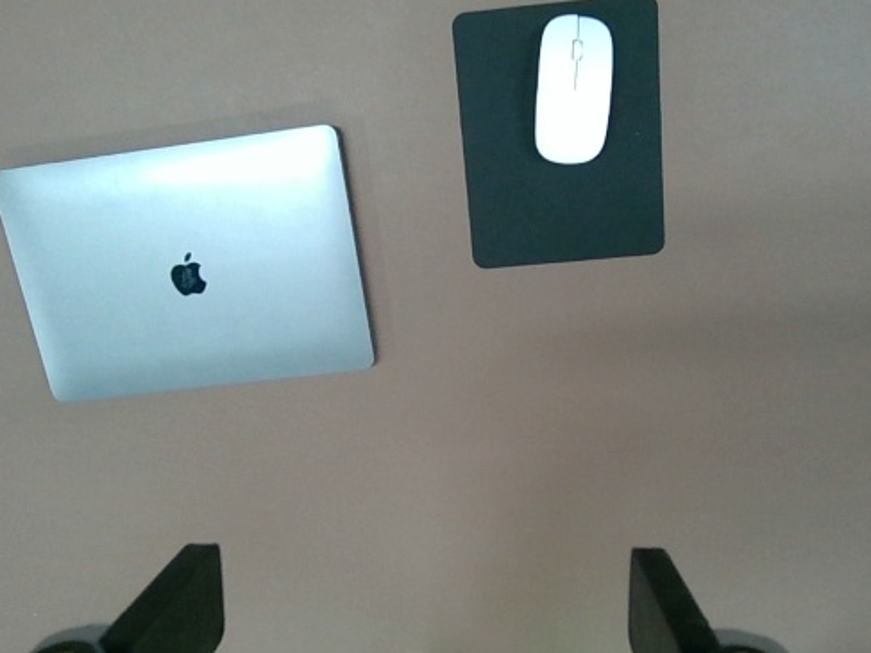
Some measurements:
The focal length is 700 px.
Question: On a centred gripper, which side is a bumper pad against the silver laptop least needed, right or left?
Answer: right

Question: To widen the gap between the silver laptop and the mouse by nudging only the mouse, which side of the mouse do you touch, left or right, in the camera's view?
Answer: left

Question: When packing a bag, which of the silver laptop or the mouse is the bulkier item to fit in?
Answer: the silver laptop

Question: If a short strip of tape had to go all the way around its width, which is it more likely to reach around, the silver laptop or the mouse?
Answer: the mouse

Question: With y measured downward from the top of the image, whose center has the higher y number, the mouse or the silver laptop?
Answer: the silver laptop

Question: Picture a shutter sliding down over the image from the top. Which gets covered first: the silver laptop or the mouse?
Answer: the mouse

